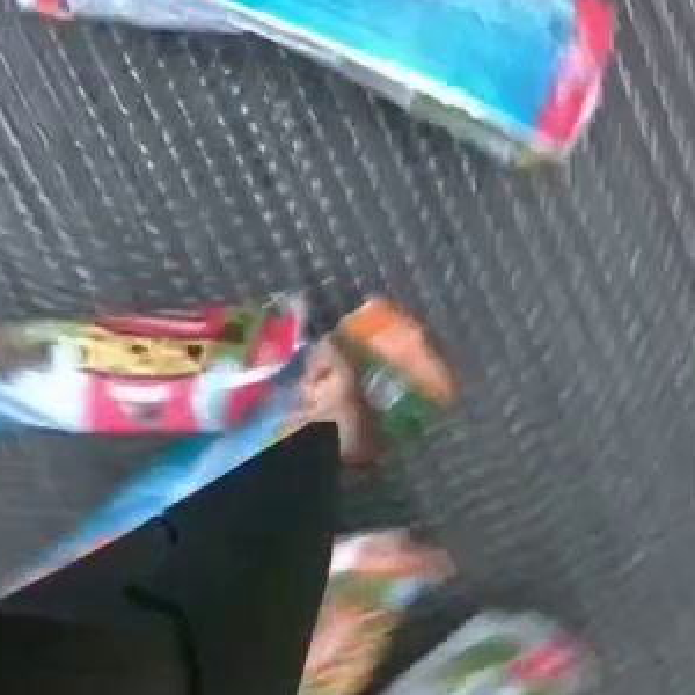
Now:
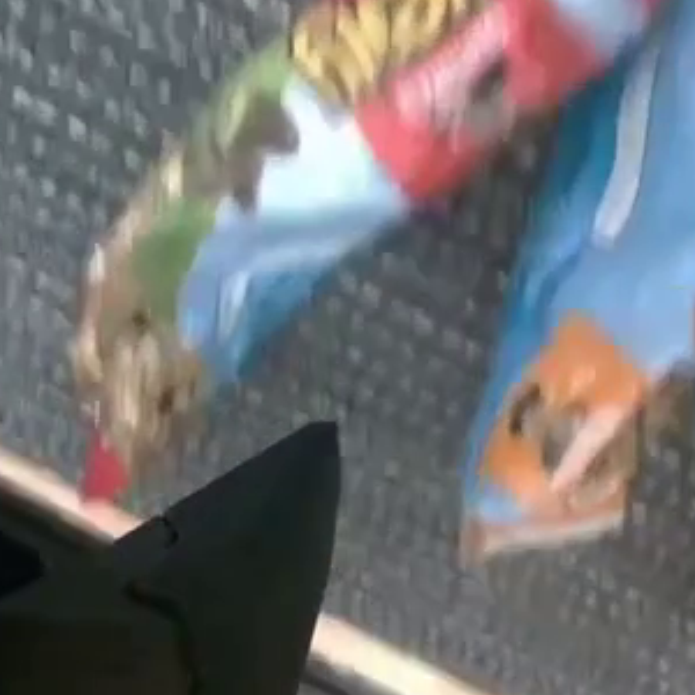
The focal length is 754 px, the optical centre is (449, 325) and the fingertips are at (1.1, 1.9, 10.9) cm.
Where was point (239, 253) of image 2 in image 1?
out of view
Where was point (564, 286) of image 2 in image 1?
[139, 510]
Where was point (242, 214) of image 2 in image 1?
out of view
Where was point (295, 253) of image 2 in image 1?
[10, 411]
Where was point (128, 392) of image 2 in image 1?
out of view
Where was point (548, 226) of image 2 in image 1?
[148, 479]
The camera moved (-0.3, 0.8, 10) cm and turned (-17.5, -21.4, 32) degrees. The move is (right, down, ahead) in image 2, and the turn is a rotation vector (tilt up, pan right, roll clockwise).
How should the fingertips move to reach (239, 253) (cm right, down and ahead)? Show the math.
Match in image 1: out of view, so can't triangulate
Estimated depth ≈ 10.5 cm
Right of the camera = (x − centre x) × depth ÷ focal length = (239 − 449) × 10.5 ÷ 754 = -2.9 cm
Down from the camera = (y − centre y) × depth ÷ focal length = (253 − 325) × 10.5 ÷ 754 = -1.0 cm
Offset = (right, down, depth) − fingertips = (-2.9, -1.0, 10.5) − (1.1, 1.9, 10.9) = (-4.0, -2.9, -0.4) cm
Between the fingers? no
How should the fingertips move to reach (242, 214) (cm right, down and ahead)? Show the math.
Match in image 1: out of view, so can't triangulate
Estimated depth ≈ 10.0 cm
Right of the camera = (x − centre x) × depth ÷ focal length = (242 − 449) × 10.0 ÷ 754 = -2.7 cm
Down from the camera = (y − centre y) × depth ÷ focal length = (214 − 325) × 10.0 ÷ 754 = -1.5 cm
Offset = (right, down, depth) − fingertips = (-2.7, -1.5, 10.0) − (1.1, 1.9, 10.9) = (-3.8, -3.4, -0.9) cm
Between the fingers? no
